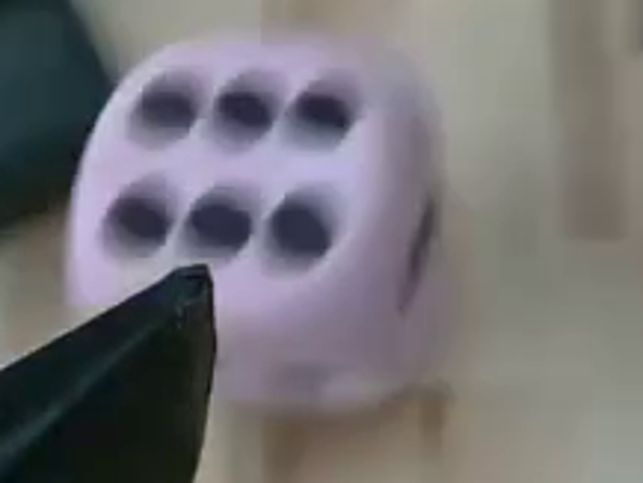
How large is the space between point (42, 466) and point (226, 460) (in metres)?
0.21

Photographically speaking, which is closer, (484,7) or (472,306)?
(472,306)

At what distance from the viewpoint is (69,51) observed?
33.8cm

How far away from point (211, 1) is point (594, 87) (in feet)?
0.45

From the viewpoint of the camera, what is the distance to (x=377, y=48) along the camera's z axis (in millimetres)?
318

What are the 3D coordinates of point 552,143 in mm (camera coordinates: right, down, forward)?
(72, -31, 294)

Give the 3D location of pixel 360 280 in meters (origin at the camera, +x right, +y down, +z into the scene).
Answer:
(0.009, 0.008, 0.215)

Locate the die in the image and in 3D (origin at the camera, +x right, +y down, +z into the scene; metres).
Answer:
(247, 211), at (-0.016, -0.007, 0.222)

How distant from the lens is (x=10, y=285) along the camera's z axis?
31.4cm

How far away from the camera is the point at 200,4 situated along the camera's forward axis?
339 mm

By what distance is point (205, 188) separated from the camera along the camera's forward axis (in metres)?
0.22

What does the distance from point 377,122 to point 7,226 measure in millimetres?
144

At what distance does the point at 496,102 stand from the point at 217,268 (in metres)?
0.13

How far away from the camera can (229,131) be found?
0.23 meters

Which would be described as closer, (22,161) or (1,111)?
(22,161)

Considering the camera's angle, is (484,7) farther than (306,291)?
Yes

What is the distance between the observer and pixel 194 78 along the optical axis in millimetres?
233

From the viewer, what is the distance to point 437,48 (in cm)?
31.4
